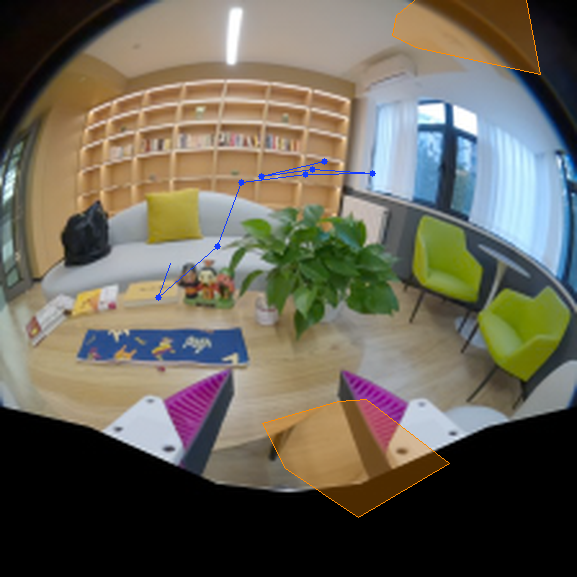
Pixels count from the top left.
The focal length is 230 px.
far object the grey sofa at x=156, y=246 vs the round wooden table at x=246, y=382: the grey sofa
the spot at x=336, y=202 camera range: 3.1m
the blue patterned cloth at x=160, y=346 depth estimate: 0.5m
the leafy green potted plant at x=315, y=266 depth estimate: 0.5m
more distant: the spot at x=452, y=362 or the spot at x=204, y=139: the spot at x=204, y=139
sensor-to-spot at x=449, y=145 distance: 1.7m
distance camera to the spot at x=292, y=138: 2.6m
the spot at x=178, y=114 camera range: 1.9m
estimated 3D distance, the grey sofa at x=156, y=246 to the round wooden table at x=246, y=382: 1.2m
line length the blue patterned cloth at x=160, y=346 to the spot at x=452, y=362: 1.7m
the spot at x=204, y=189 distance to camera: 2.7m
